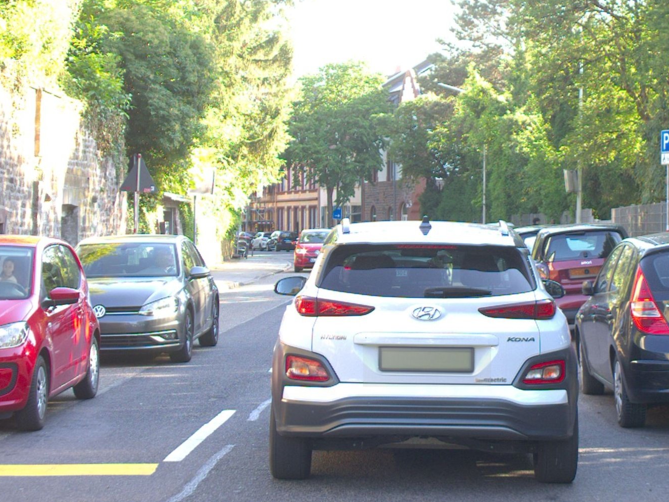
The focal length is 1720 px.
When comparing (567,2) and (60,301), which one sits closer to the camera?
(60,301)

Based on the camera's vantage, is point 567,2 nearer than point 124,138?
No

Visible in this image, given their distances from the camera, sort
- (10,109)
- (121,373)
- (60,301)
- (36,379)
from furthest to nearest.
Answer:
(10,109), (121,373), (60,301), (36,379)

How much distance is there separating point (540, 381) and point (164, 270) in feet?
35.9

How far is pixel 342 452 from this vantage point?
9.76 metres

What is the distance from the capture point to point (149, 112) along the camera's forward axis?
39354 mm

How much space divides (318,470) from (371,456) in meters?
0.33

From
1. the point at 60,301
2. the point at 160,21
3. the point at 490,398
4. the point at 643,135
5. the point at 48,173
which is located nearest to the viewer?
the point at 490,398

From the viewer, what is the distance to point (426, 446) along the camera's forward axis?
33.1 feet

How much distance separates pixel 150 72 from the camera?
38611 mm

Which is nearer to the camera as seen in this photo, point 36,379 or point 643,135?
point 36,379

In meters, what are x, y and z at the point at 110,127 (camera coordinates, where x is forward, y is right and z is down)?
(34.32, -4.46, -2.45)

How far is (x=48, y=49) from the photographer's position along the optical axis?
98.8 ft

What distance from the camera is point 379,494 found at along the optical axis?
9.79m

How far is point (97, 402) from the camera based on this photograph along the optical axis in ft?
48.6

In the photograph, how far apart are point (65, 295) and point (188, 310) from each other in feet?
18.9

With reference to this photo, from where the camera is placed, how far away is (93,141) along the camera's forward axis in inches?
1286

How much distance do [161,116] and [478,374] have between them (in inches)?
1190

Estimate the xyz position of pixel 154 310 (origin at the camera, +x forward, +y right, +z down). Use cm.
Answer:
(1880, -197, 64)

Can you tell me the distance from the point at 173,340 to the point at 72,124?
42.0 ft

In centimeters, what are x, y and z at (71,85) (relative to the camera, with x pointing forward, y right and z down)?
(3272, -500, -312)

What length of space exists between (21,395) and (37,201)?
52.6ft

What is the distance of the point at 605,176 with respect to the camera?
5656 cm
